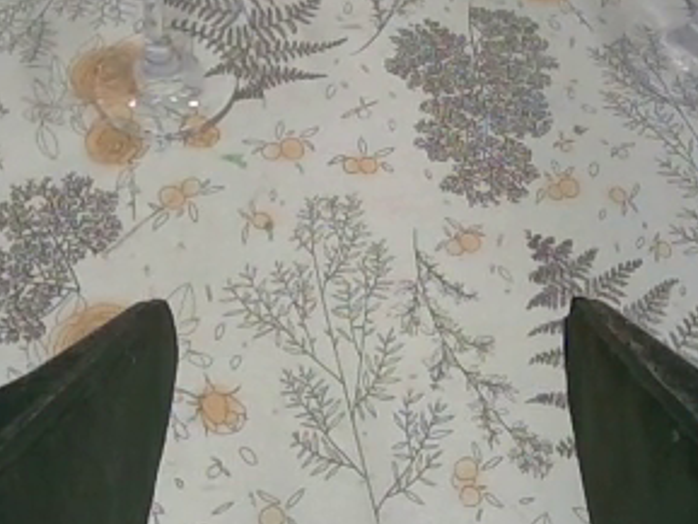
Estimate how far from the lens the spot at pixel (124, 102) is. Reply in plain English. Answer: 45cm, roughly.
Camera distance of the spot at pixel (544, 216)? Reply in plain English. Answer: Looks like 44cm.
How far apart, point to point, are the spot at pixel (450, 254) and the spot at pixel (124, 102)? Reply in plain English. Answer: Straight line: 17cm.
What's the distance to the spot at pixel (450, 254) from the camera position? Reply in plain English. Answer: I'd say 42cm.
Check whether the distance from the camera to the spot at pixel (694, 184) is below 30cm. Answer: no
depth of the spot at pixel (438, 385)
Reply in plain English. Answer: 39cm, roughly.
How far is it from the spot at pixel (694, 184) over to the spot at pixel (438, 385)? Reply in plain English. Answer: ~17cm
